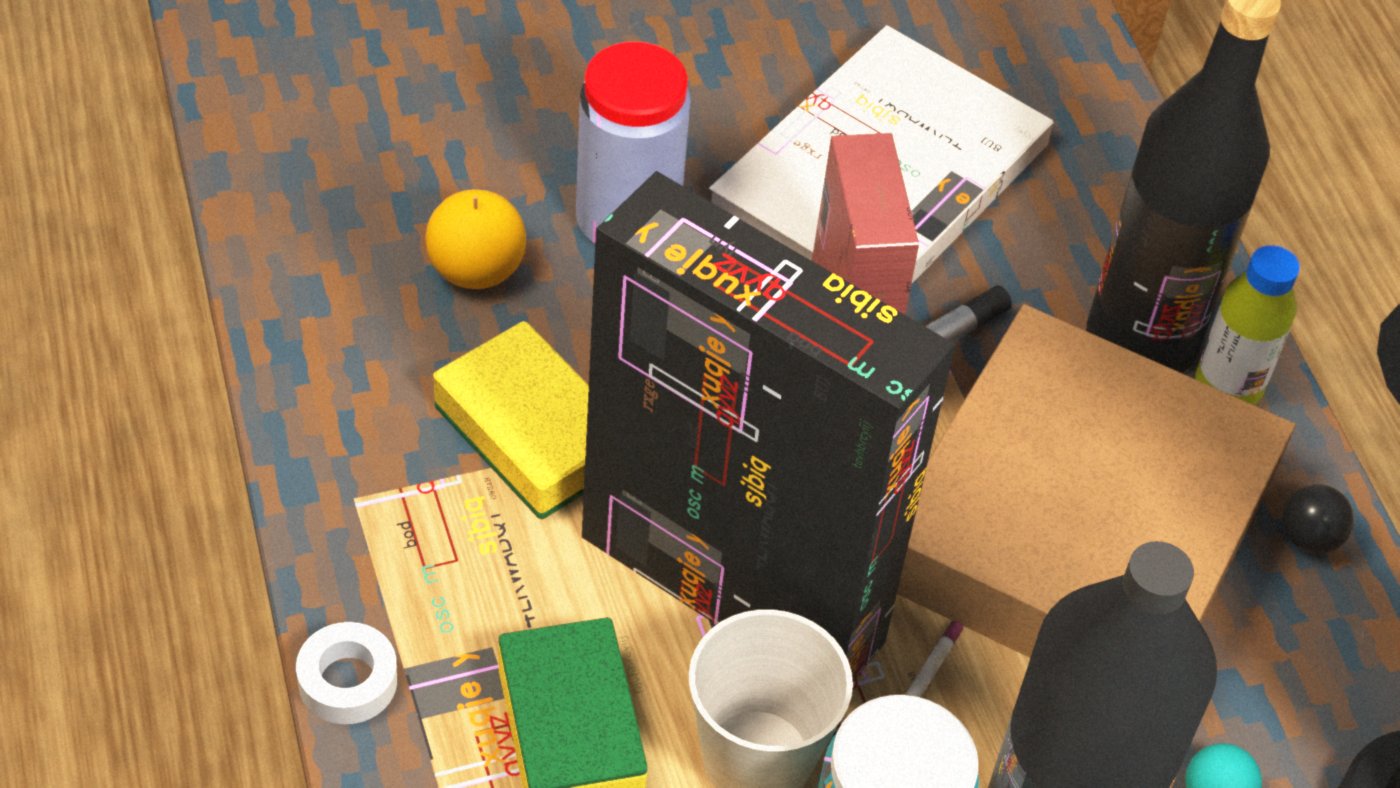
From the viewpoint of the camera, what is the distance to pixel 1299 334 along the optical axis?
2.473 meters

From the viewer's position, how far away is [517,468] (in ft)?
4.840

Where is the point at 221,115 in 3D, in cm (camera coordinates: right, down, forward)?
(-33.0, -19.2, 168.0)

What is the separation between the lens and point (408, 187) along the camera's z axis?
5.415 ft

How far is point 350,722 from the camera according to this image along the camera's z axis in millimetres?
1394

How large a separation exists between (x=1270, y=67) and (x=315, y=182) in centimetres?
140.6

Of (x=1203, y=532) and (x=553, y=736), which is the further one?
(x=1203, y=532)

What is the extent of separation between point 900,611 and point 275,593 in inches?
14.70

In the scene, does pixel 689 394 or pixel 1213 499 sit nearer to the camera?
pixel 689 394

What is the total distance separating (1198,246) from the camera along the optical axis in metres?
1.485

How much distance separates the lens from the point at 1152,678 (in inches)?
44.92

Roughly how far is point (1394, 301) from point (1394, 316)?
1433 millimetres

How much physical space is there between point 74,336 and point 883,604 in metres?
1.222

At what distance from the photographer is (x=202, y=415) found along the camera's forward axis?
7.617ft

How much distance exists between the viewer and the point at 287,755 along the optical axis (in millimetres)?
2105

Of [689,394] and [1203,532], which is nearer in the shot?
[689,394]

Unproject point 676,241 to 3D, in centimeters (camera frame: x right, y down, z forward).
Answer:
(-1.2, -7.9, 125.6)
